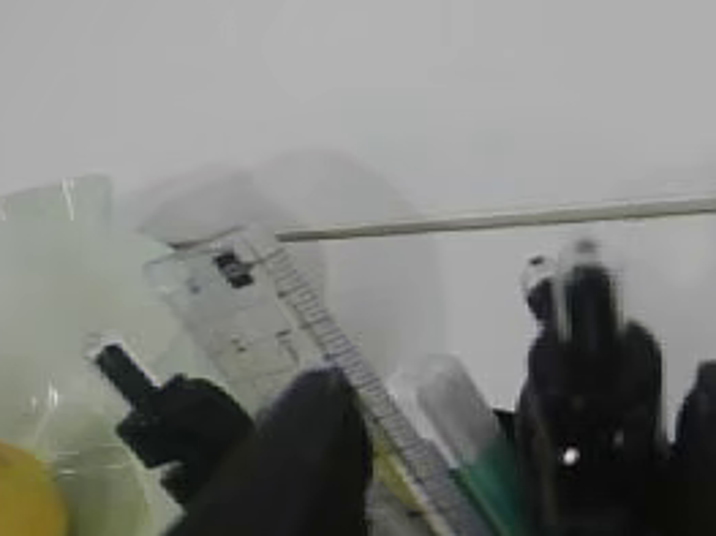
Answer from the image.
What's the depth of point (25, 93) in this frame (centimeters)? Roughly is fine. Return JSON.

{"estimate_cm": 61}

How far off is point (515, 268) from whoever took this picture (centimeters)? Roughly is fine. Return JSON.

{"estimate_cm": 34}

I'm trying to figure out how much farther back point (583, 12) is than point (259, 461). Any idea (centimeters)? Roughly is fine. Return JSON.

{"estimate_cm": 26}

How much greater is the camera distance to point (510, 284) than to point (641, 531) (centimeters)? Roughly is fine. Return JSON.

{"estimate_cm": 21}

